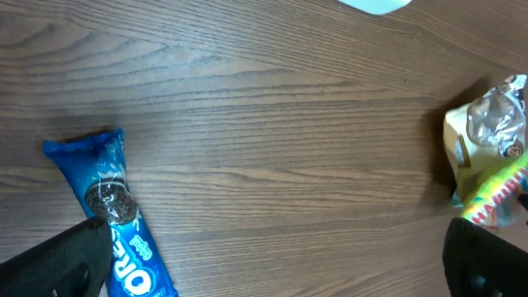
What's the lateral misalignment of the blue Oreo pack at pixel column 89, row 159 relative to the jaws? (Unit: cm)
15.1 cm left.
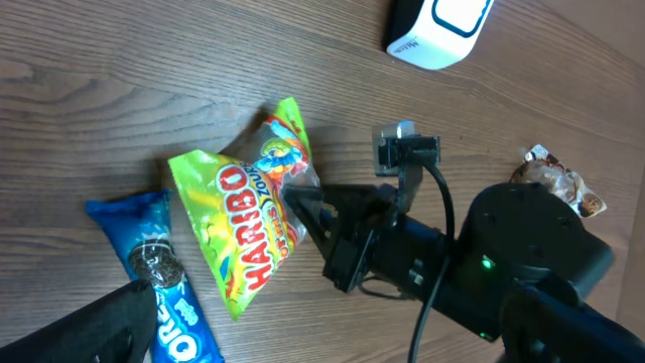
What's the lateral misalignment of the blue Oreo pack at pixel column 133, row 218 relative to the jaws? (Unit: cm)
15.1 cm left.
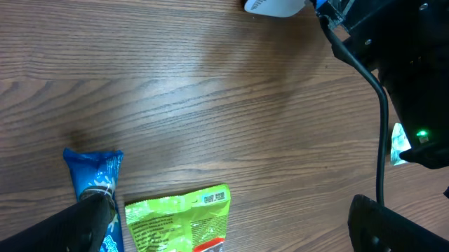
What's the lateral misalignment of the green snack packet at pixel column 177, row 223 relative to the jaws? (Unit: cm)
6.4 cm left.
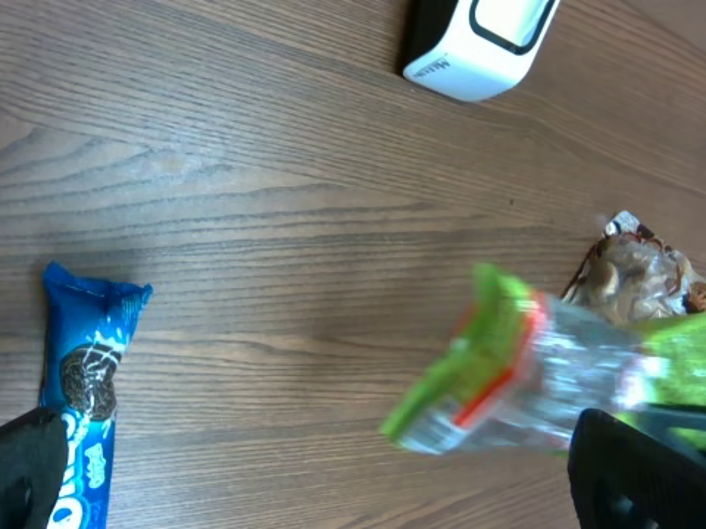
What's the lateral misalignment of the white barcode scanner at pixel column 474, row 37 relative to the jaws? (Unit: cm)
11.7 cm right.
